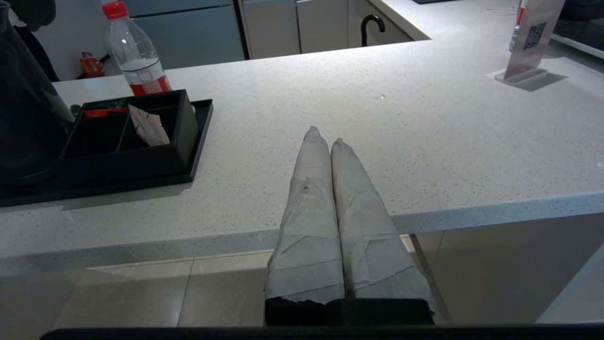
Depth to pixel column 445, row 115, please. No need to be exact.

approximately 0.48 m

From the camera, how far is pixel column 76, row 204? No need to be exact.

approximately 0.41 m

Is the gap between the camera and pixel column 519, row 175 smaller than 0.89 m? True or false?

true

